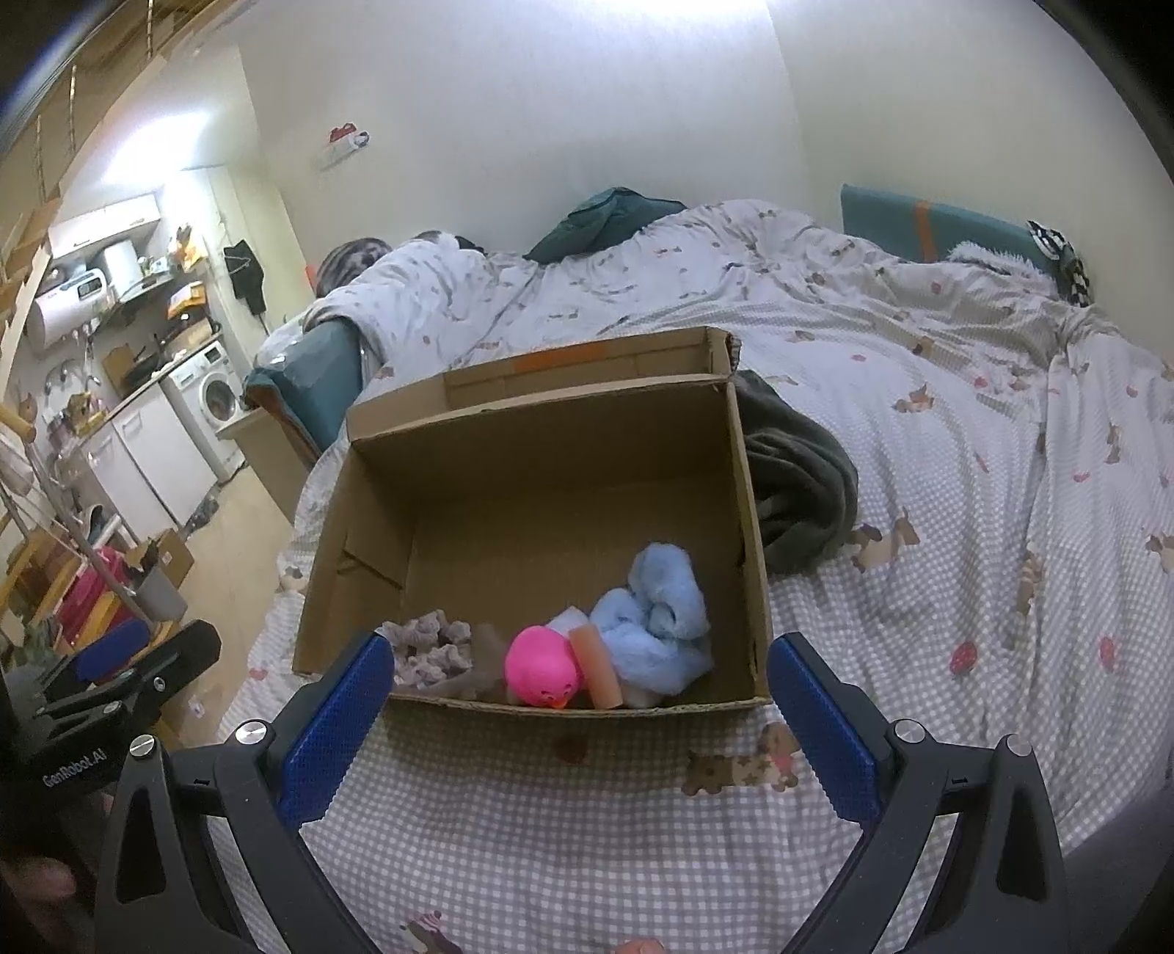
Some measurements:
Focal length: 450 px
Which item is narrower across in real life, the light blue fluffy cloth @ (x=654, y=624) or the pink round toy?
pink round toy

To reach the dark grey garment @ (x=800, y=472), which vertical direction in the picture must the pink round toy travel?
up

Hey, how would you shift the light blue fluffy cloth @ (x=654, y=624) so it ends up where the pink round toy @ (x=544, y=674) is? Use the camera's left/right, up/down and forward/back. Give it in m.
0.063 left; 0.020 down; 0.031 back

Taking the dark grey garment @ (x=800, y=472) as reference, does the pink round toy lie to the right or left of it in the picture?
left

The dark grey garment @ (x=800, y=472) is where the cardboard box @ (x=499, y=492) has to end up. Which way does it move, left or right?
right

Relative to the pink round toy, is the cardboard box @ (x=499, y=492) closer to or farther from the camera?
farther

